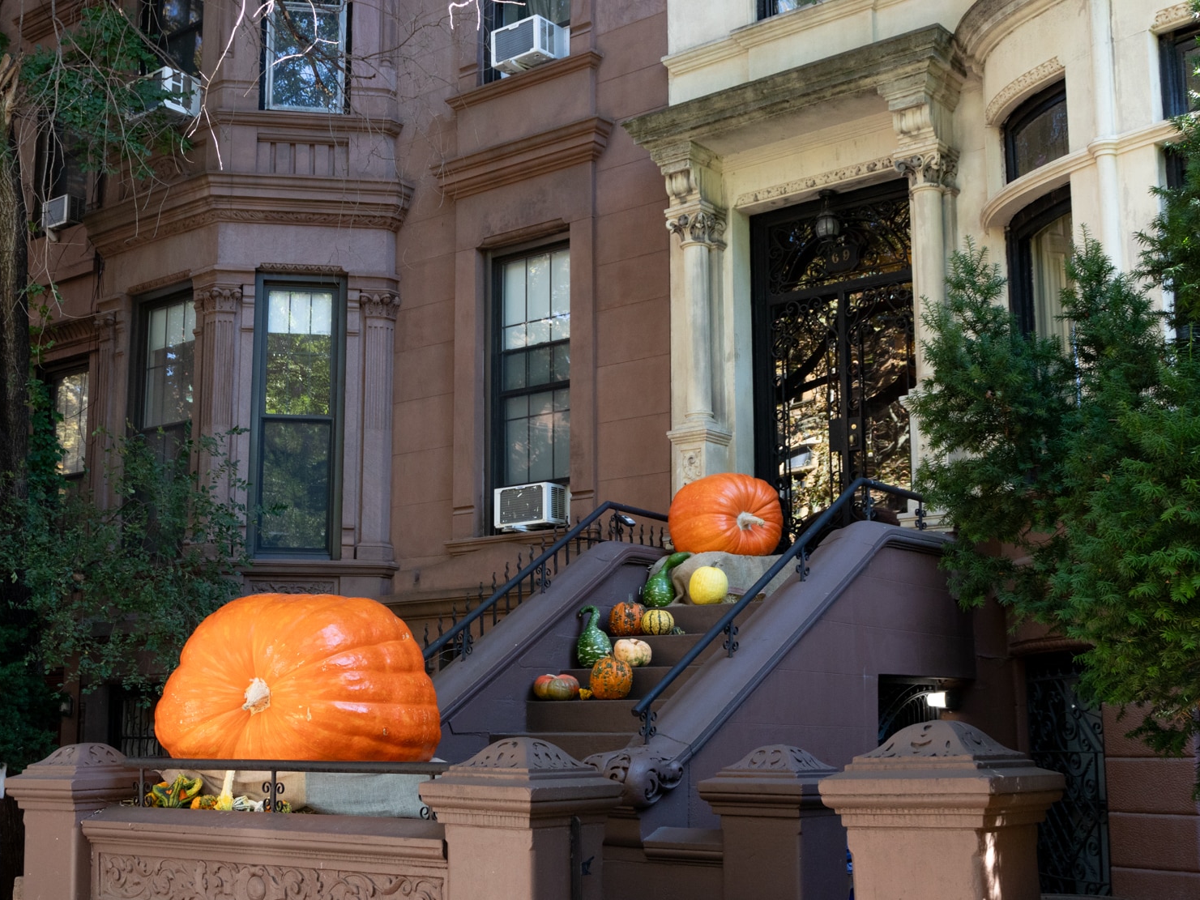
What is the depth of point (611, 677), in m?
9.305
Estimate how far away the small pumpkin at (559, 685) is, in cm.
962.5
